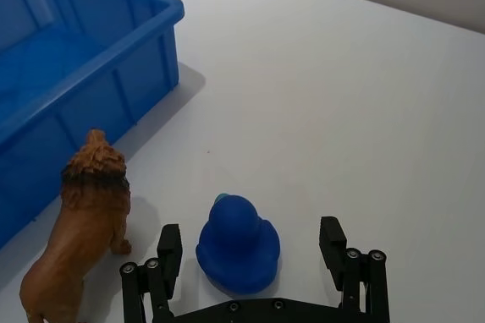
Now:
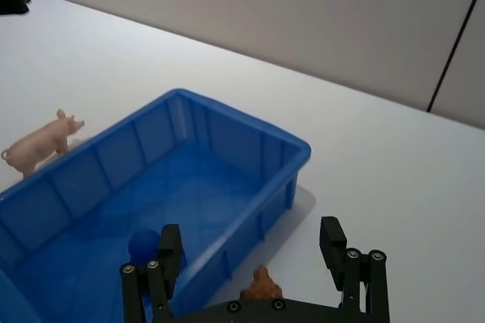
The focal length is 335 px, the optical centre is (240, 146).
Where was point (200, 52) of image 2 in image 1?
out of view
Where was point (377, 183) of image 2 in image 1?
[277, 61]
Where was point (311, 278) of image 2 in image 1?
[188, 159]
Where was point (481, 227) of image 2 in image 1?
[381, 99]
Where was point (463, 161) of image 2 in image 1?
[371, 39]
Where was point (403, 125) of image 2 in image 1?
[313, 5]
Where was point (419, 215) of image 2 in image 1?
[319, 90]
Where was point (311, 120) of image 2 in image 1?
[210, 2]
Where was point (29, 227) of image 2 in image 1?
out of view
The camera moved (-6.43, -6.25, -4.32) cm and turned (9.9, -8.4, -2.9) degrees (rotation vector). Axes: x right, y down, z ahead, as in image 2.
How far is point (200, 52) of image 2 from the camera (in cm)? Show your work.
In image 1: out of view, so can't triangulate
Depth: about 59.6 cm
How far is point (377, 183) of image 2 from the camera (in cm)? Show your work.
In image 1: (277, 61)
Lens distortion: small
Corrected for the turn = (277, 61) rotated by (-9.9, 8.4, 2.9) degrees = (329, 122)
Disparity in y = 122 - 183 = -61 px
Pixels from centre = 122 - 146 = -24 px
Depth = (focal length * move down - pixels from centre * move ahead) / disparity = (335 * (-6.25) - (-24) * (-4.32)) / (-61) = (-2093.75 - 103.68) / (-61) = -2197.43 / (-61) = 36.0 cm
